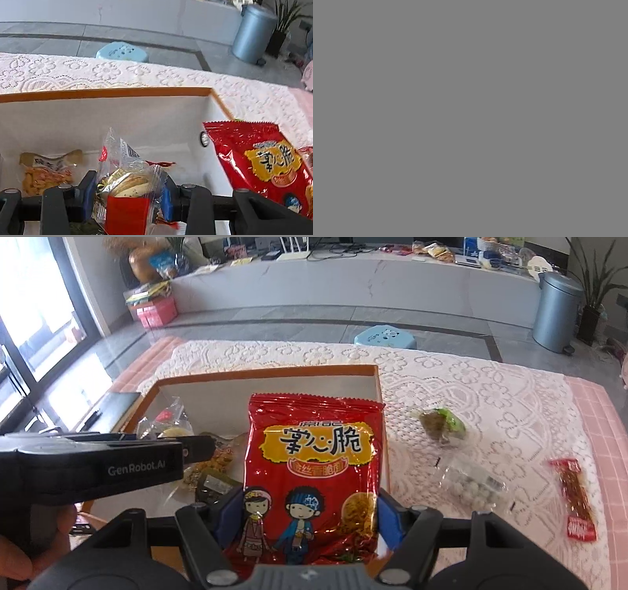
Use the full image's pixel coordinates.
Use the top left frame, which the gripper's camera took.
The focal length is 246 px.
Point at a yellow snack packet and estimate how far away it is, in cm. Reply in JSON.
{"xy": [46, 171], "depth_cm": 28.7}
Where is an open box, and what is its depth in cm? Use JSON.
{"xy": [95, 93], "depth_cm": 27.8}
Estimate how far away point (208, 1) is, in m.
1.518
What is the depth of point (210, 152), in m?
0.326
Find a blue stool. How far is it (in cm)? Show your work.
Location: (122, 52)
Endpoints: (100, 49), (147, 53)
Apparent span = √((147 − 100)² + (53 − 49)²) = 47 px
True span ≈ 21.9 cm
Depth = focal length × true span ÷ apparent span = 246 × 21.9 ÷ 47 = 114.6 cm
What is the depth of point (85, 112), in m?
0.293
